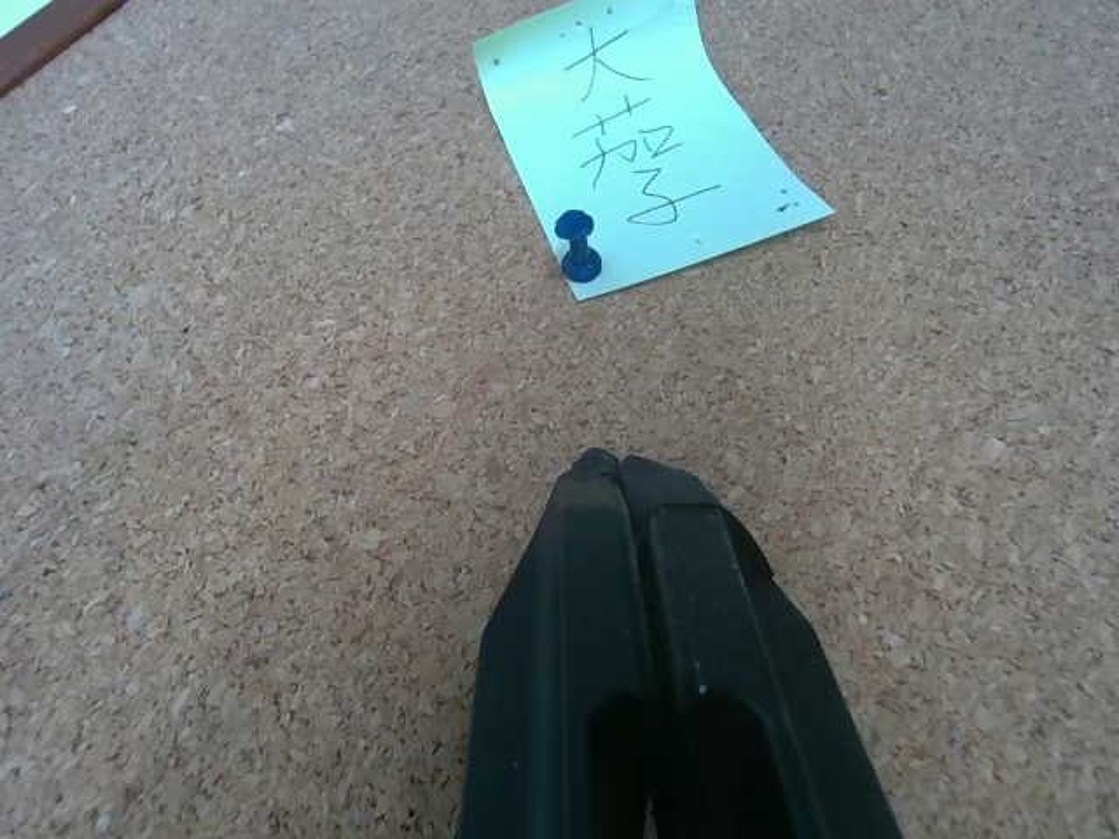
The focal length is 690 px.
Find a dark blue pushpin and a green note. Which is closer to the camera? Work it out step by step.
Dark blue pushpin: pixel (577, 245), depth ≈ 12.4 cm
Green note: pixel (642, 147), depth ≈ 14.8 cm
Comparison: 12.4 < 14.8
Closer to the camera: dark blue pushpin
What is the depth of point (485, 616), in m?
0.100
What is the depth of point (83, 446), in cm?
12.1
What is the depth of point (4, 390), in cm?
12.9
